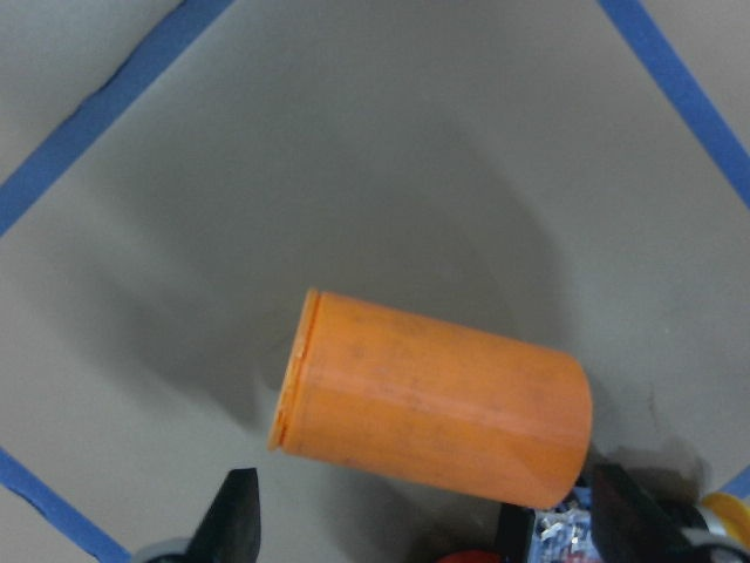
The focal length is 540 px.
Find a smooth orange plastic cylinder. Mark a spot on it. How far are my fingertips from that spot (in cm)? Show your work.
Where the fingertips would meet: pixel (420, 478), depth ≈ 16.0 cm
Smooth orange plastic cylinder: pixel (435, 399), depth ≈ 13.7 cm
Forward = object depth - fingertip depth = 13.7 - 16.0 = -2.3 cm
Right of the fingertips ≈ 0.2 cm
Down from the fingertips ≈ -2.8 cm
Total distance = √(forward² + right² + down²) = √((-2.3)² + 0.2² + (-2.8)²) = 3.6 cm
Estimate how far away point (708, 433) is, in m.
0.194
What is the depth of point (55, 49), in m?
0.154
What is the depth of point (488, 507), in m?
0.194
